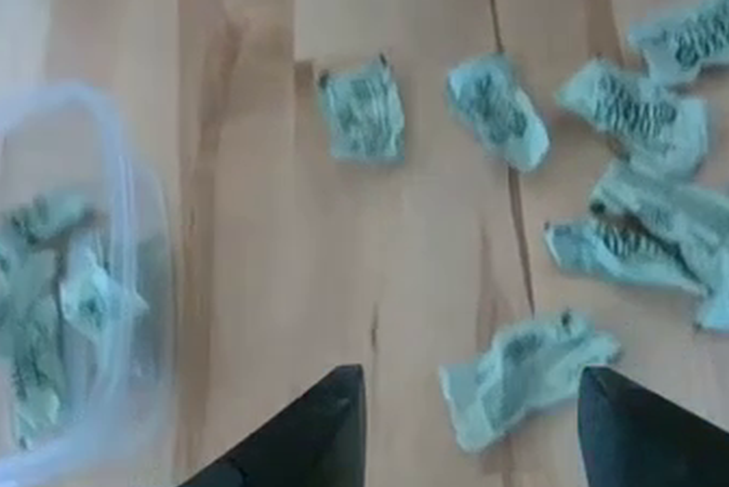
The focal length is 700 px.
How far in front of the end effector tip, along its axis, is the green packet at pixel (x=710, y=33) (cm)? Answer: Approx. 16.4 cm.
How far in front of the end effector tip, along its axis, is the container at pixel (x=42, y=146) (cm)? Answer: Approx. 21.9 cm.
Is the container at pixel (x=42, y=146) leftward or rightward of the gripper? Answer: Left.
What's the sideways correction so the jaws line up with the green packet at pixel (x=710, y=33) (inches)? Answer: 3.7 in right, more or less.
